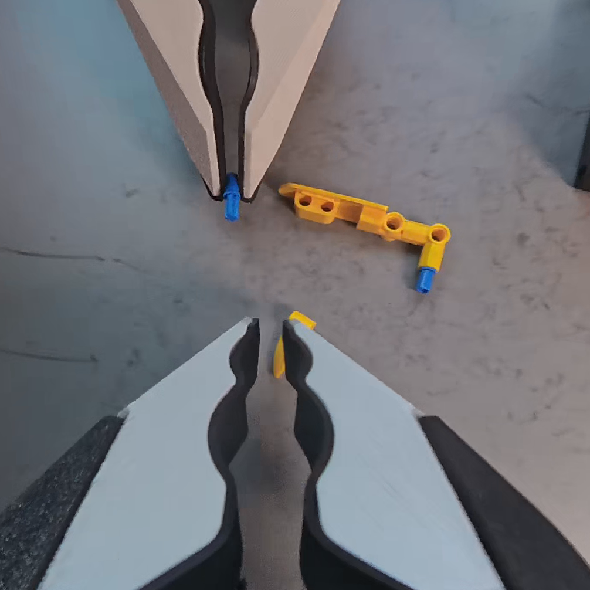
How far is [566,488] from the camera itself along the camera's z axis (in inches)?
6.03

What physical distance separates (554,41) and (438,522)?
20.2 centimetres

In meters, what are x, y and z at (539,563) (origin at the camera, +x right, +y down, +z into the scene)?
(0.035, 0.039, 0.063)

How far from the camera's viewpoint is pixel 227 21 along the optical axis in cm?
20.4

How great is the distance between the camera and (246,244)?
17.7 cm

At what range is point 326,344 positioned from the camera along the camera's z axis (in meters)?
0.120

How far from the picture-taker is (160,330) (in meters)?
0.166

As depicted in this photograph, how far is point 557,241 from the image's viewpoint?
0.180 m

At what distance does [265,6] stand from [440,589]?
143 millimetres

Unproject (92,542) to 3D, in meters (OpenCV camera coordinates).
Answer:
(-0.030, 0.037, 0.064)

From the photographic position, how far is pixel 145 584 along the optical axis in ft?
0.190

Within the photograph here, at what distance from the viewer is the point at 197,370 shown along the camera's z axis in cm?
10.6

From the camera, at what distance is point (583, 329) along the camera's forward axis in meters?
0.170

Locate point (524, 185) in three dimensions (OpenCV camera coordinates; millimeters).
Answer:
(84, -37, 186)
